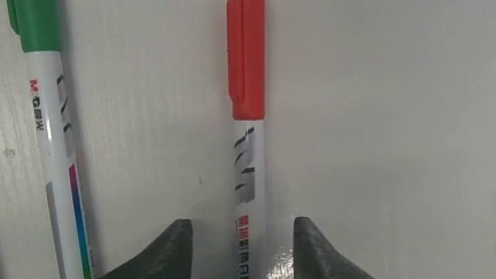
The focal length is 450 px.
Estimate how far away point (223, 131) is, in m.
0.153
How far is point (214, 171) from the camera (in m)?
0.154
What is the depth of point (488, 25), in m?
0.170
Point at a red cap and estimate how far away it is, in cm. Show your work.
Location: (245, 10)
Opposite edges: (229, 56), (263, 56)
Apparent size = 263 - 229 = 34 px
Actual size ≈ 1.1 cm
Depth = focal length × actual size / apparent size = 450 × 1.1 / 34 = 14.6 cm
